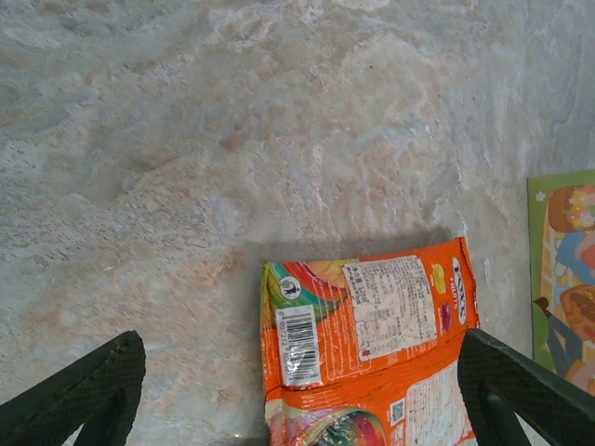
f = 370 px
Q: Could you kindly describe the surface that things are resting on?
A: It is a mottled grey and beige surface that looks like stone.
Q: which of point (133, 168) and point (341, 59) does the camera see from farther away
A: Point (341, 59).
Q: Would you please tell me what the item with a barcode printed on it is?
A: It is a shiny orange plastic packet with colourful printing.
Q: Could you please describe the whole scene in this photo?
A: A shiny, mostly orange printed packet lies on a mottled grey and beige surface, between two dark gripper fingers at the bottom of the view. At the right edge, part of a flat green item with a colourful cartoon-style illustration can be seen. The rest of the surface in view is largely empty.
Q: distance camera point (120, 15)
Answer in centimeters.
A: 16.0 cm.
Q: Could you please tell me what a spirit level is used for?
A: A spirit level is used to check whether a surface is perfectly horizontal or vertical.
